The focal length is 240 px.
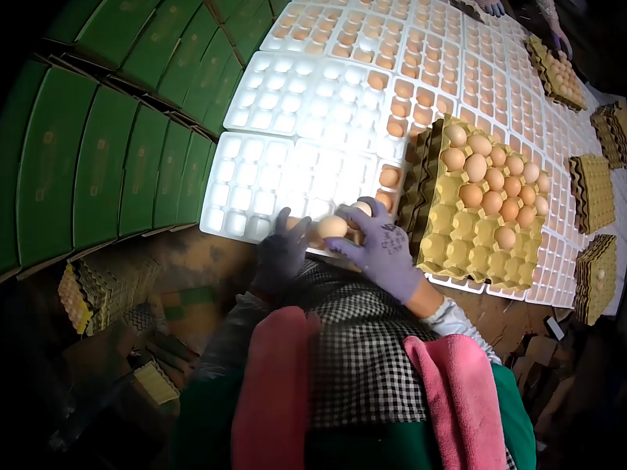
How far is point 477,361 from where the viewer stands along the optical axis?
18.5 centimetres

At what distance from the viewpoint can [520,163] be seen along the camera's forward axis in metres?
0.315

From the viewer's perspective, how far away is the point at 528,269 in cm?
35.2

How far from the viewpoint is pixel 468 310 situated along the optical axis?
140.0 cm

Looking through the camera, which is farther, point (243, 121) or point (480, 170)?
point (243, 121)

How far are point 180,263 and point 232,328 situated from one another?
1.314m

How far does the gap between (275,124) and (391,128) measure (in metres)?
0.273

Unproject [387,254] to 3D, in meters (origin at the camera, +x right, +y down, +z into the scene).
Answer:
(0.098, 0.026, 0.308)

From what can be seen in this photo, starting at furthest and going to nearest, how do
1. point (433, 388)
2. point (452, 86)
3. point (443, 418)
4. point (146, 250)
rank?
point (146, 250)
point (452, 86)
point (433, 388)
point (443, 418)

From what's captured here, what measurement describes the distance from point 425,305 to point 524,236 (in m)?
0.291

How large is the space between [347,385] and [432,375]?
0.289 ft

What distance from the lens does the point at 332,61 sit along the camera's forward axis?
0.490 metres

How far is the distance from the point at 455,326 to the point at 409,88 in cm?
55.9

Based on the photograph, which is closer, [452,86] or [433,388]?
[433,388]

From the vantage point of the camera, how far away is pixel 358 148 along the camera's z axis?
0.559 m

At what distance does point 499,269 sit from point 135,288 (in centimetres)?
167.5

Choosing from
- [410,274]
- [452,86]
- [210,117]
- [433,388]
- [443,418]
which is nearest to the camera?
[443,418]

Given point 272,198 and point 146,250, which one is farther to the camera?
point 146,250

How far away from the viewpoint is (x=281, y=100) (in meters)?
0.508

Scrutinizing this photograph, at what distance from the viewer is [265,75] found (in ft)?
1.652

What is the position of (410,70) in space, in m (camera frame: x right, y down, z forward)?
(0.245, -0.454, 0.505)

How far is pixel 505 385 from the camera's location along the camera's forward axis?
19.4 cm

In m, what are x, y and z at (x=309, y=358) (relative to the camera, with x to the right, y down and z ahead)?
(-0.008, 0.133, 0.237)
